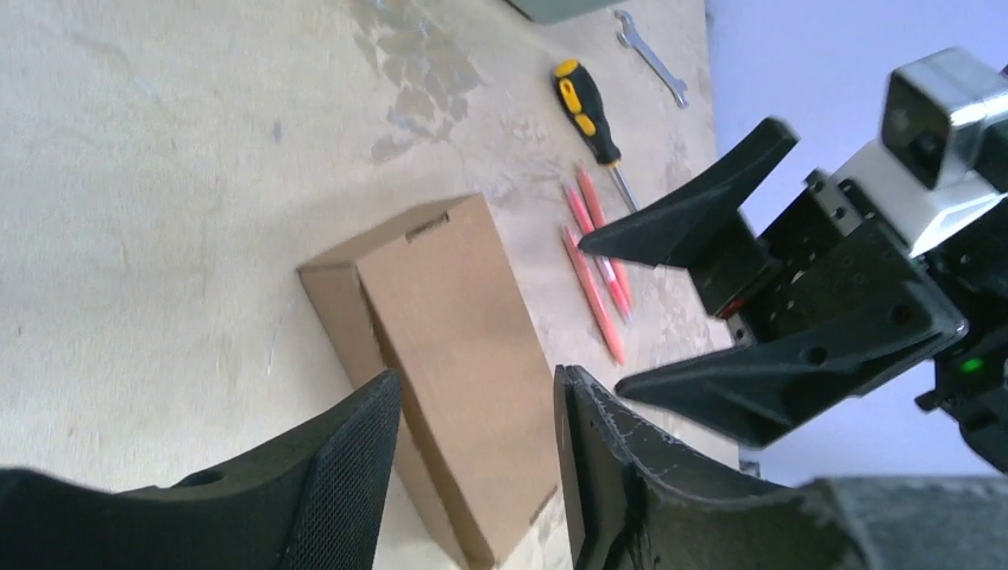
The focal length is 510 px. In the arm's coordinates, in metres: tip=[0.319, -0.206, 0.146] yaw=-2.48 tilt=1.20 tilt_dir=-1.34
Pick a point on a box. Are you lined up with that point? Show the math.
Box: pixel (414, 296)
Going straight down, the gripper lands at: (278, 371)
Offset right in the image ≈ 0.036 m
Offset up in the image ≈ 0.035 m
Image right, in the arm's axes = (cos(yaw), sin(yaw)) = (cos(-2.48), sin(-2.48)) = (-0.789, -0.614)
Image up, in the arm's axes = (-sin(yaw), cos(yaw)) = (0.614, -0.789)
Move = offset right * image right + offset up * image up = 0.036 * (-0.789, -0.614) + 0.035 * (0.614, -0.789) = (-0.007, -0.050) m
Goal = tip + move = (0.319, -0.206) + (-0.007, -0.050) = (0.312, -0.256) m
Length of the move = sqrt((-0.007)^2 + (-0.050)^2) = 0.050 m
Lined up (within 0.02 m)? 0.050 >= 0.02, so no
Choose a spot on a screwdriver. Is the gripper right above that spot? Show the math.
Screwdriver: pixel (575, 86)
Going straight down, the gripper lands at: (278, 371)
Offset right in the image ≈ 0.203 m
Offset up in the image ≈ 0.227 m
Image right, in the arm's axes = (cos(yaw), sin(yaw)) = (cos(-2.48), sin(-2.48)) = (-0.789, -0.614)
Image up, in the arm's axes = (-sin(yaw), cos(yaw)) = (0.614, -0.789)
Move = offset right * image right + offset up * image up = 0.203 * (-0.789, -0.614) + 0.227 * (0.614, -0.789) = (-0.021, -0.304) m
Goal = tip + move = (0.319, -0.206) + (-0.021, -0.304) = (0.298, -0.510) m
Length of the move = sqrt((-0.021)^2 + (-0.304)^2) = 0.305 m
Lined up (within 0.02 m)? 0.305 >= 0.02, so no
